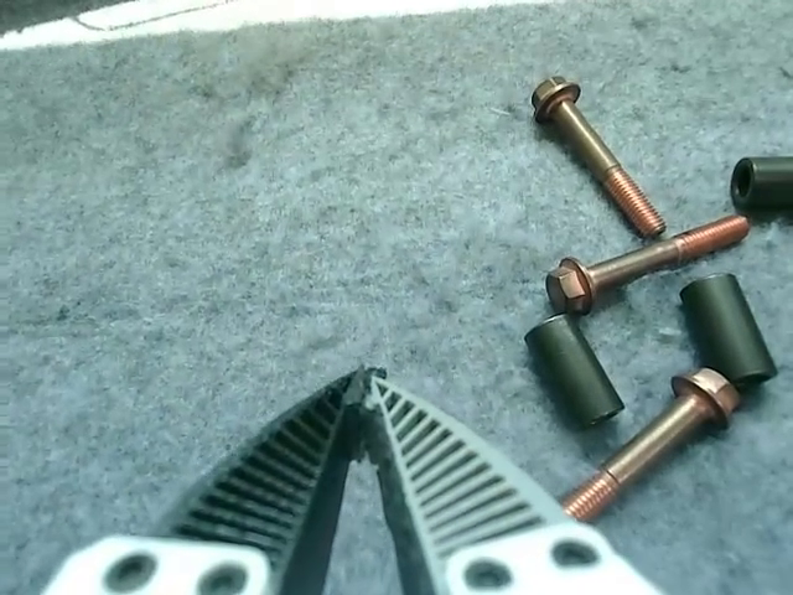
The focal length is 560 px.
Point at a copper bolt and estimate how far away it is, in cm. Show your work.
Location: (554, 98)
Endpoints: (543, 80), (639, 234)
Apparent size = sqrt((639 - 543)**2 + (234 - 80)**2) = 181 px
Real size ~ 7.2 cm
Depth = focal length * real size / apparent size = 560 * 7.2 / 181 = 22.3 cm
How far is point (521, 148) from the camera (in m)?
0.23
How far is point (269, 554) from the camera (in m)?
0.08
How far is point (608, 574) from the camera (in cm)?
7.0
